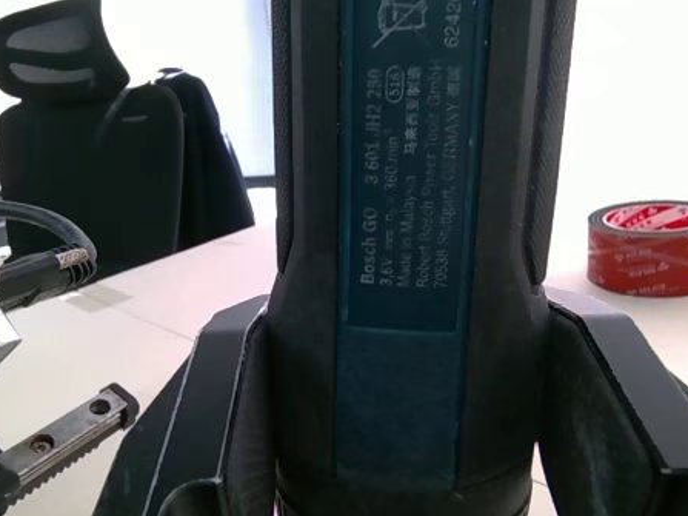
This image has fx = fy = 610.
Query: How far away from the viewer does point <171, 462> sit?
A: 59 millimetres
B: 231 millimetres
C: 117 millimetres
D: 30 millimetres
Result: A
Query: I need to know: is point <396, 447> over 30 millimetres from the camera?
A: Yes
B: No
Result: A
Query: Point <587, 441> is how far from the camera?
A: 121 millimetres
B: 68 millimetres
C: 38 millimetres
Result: B
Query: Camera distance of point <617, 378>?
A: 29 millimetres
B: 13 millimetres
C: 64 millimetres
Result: C
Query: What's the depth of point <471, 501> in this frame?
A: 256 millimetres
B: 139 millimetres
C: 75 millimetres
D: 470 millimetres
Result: C
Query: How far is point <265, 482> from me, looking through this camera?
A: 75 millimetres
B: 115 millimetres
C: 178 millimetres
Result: A
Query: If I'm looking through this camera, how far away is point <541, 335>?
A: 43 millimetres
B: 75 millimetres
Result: B
